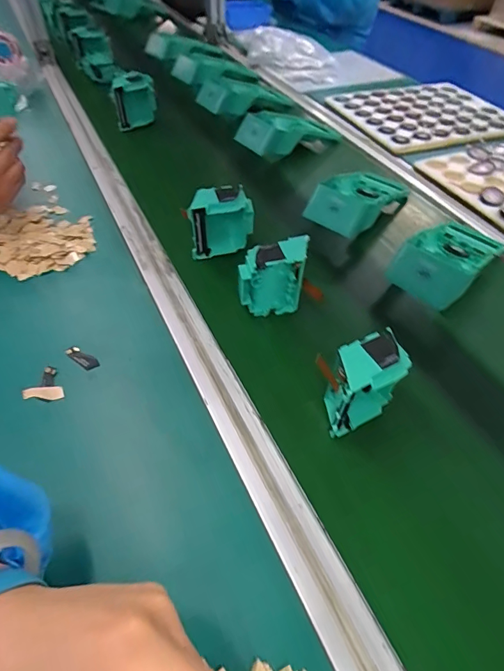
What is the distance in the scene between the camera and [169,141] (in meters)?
0.820

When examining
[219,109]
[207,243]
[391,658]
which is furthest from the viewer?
[219,109]

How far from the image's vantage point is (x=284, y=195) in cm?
71.4

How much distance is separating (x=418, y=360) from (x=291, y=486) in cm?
18.7

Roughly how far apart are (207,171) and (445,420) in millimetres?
729

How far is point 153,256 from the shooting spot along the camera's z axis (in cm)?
49.7

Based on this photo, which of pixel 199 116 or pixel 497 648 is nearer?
pixel 497 648

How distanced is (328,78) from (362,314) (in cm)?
78.9

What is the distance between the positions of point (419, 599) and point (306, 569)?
0.196 metres

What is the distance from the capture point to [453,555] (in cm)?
40.1

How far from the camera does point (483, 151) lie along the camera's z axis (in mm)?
686

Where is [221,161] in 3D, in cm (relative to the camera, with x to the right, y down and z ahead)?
(-6.4, -37.0, 86.1)

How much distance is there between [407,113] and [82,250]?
677 mm

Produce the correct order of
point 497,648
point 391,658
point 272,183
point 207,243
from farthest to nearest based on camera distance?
1. point 272,183
2. point 207,243
3. point 497,648
4. point 391,658

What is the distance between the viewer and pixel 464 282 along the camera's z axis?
44.7 centimetres

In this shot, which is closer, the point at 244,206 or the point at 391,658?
the point at 391,658

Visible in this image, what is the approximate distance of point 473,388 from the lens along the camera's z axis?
0.400 metres

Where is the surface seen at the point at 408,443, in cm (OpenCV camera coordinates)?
(16.0, 11.0, 41.4)

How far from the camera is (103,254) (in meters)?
0.504

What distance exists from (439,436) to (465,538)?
10.2cm

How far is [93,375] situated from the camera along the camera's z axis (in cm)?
39.4

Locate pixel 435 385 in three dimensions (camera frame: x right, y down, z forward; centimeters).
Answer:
(18.1, 5.0, 40.1)

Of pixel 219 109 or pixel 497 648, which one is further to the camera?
pixel 219 109
